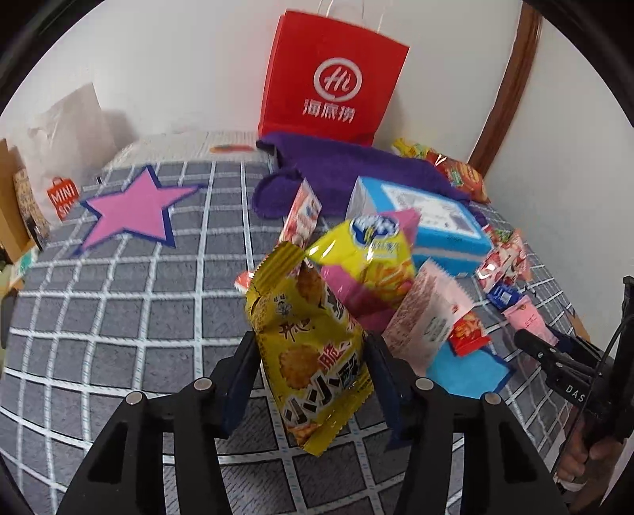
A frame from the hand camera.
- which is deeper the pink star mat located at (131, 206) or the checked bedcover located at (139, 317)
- The pink star mat is the farther one.
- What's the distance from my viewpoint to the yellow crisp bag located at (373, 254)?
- Somewhere near 5.8 in.
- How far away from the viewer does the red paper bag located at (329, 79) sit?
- The camera is 12.3 in from the red paper bag located at (329, 79).
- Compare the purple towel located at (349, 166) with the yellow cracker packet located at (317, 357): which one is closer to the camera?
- The yellow cracker packet.
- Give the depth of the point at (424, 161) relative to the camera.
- 17.4 in or so.
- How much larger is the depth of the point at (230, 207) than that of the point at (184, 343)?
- Around 4.2 in deeper.
